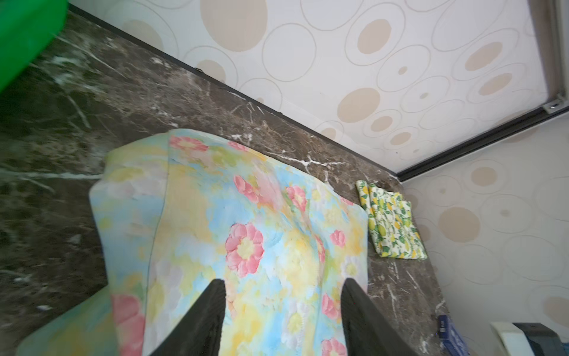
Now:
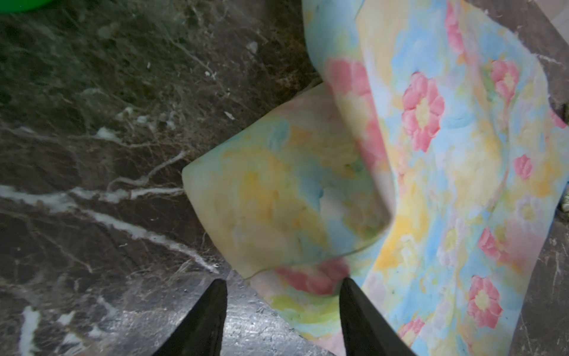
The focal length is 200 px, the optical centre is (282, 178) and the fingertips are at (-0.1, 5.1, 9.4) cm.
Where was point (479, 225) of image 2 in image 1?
[317, 300]
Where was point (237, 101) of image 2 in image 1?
[55, 290]
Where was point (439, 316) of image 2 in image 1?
out of view
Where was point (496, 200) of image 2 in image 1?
[322, 274]
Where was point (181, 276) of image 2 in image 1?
out of view
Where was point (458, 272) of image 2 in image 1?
[311, 345]
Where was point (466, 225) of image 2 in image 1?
[307, 304]
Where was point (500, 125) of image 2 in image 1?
[304, 225]
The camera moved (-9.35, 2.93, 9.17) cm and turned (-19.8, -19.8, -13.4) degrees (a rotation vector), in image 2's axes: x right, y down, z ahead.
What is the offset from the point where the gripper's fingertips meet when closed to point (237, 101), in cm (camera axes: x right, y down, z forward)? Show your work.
Match in image 1: (55, 290)
Lens distortion: small, but non-square pixels can throw off triangulation
Depth ≈ 13.8 cm
Right of the camera ≈ -3.1 cm
Down from the camera ≈ -5.0 cm
From the fingertips = (right, down, depth) - fingertips = (-3.1, -5.0, 13.8) - (-0.1, 5.1, 9.4) = (-3.0, -10.1, 4.4) cm
Between the fingers? no
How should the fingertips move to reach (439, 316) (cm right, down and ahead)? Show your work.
Match in image 1: out of view, so can't triangulate
Depth ≈ 19.0 cm
Right of the camera ≈ 15.0 cm
Down from the camera ≈ 12.4 cm
From the fingertips = (right, down, depth) - fingertips = (15.0, 12.4, 19.0) - (-0.1, 5.1, 9.4) = (15.1, 7.3, 9.6) cm
Between the fingers? no
